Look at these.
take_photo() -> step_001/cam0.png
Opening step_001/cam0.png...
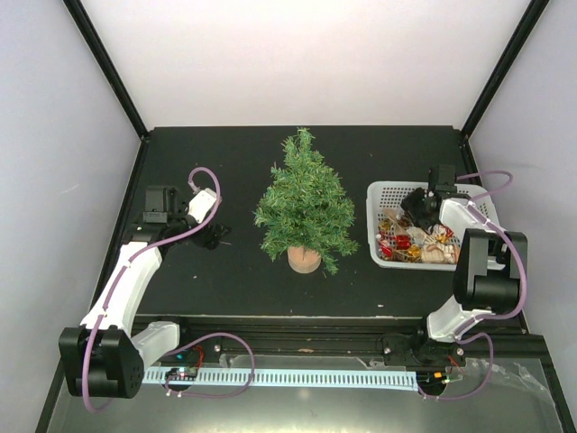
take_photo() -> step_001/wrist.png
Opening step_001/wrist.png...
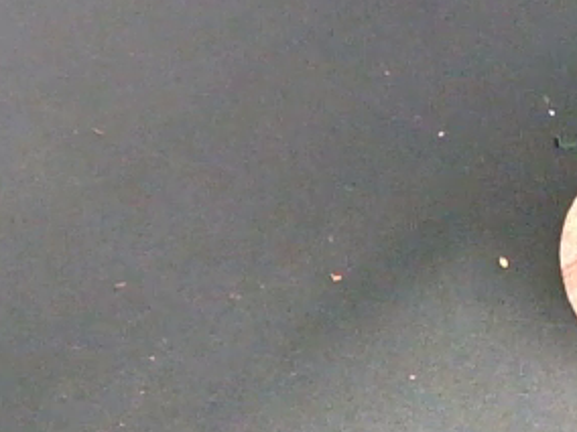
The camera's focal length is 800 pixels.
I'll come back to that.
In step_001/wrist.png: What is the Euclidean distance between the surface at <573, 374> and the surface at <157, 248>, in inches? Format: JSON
{"estimate_in": 5.8}

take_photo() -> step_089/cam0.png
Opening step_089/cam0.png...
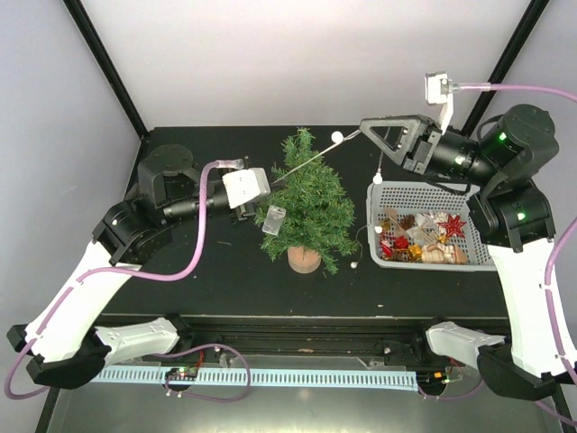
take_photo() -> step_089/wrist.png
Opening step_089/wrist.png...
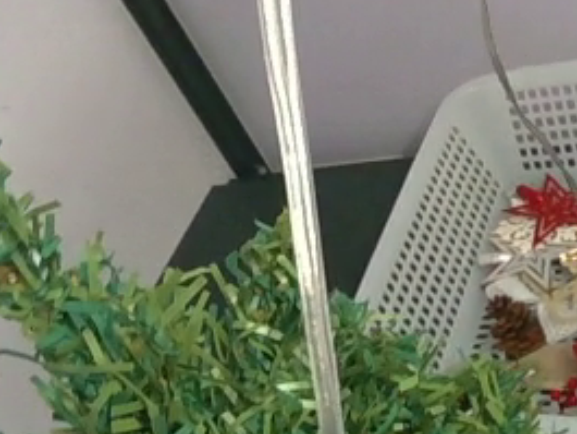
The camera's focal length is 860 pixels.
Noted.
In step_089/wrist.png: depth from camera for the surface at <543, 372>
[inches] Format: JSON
{"estimate_in": 24.0}

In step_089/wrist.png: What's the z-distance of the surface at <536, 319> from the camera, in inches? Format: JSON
{"estimate_in": 25.1}

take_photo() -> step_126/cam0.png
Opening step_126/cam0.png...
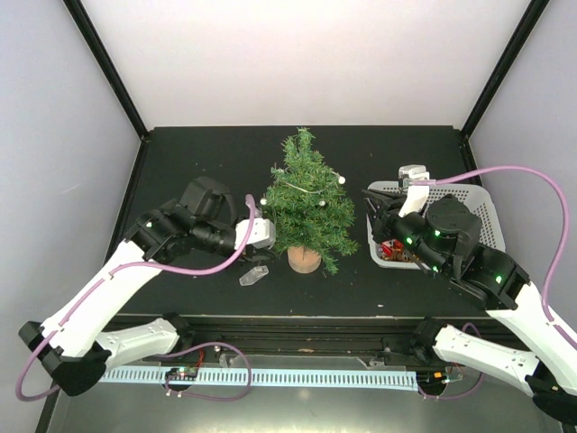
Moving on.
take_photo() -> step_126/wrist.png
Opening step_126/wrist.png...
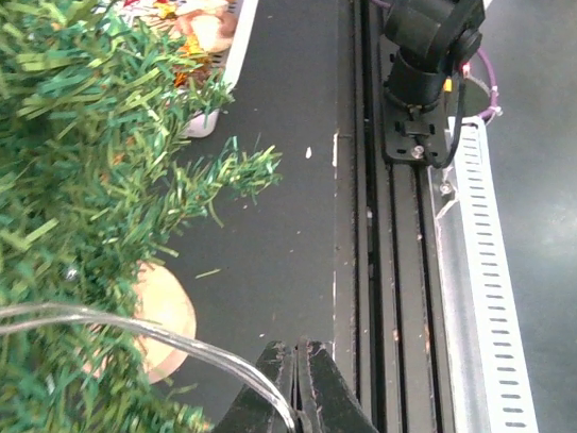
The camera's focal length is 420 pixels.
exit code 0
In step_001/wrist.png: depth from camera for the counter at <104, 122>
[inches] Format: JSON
{"estimate_in": 11.5}

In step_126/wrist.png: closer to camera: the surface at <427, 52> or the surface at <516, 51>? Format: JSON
{"estimate": "surface at <427, 52>"}

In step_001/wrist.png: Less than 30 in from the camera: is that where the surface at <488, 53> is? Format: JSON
{"estimate": true}

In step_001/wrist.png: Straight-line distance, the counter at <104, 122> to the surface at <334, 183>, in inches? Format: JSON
{"estimate_in": 3.4}

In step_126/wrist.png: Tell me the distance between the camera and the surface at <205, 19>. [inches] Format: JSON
{"estimate_in": 20.5}

